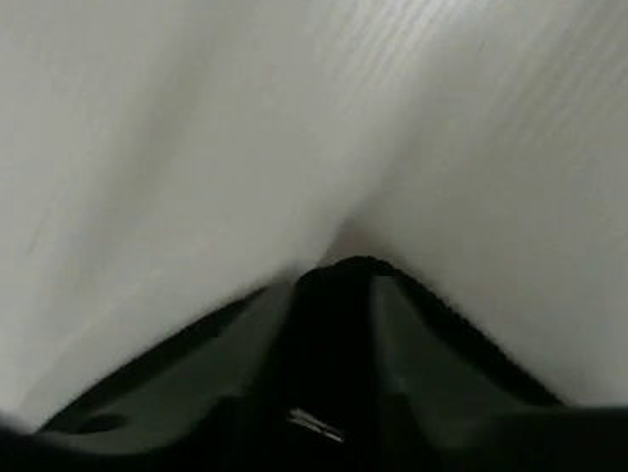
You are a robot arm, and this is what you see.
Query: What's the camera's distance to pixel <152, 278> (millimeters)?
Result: I'd estimate 212 mm.
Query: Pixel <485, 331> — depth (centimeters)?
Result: I'd say 17.9 cm.
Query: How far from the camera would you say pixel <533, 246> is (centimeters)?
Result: About 16.8 cm from the camera.
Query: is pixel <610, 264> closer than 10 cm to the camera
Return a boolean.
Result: false
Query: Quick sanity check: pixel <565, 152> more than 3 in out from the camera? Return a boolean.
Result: true
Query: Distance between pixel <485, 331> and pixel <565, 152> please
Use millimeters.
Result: My estimate is 52 mm.
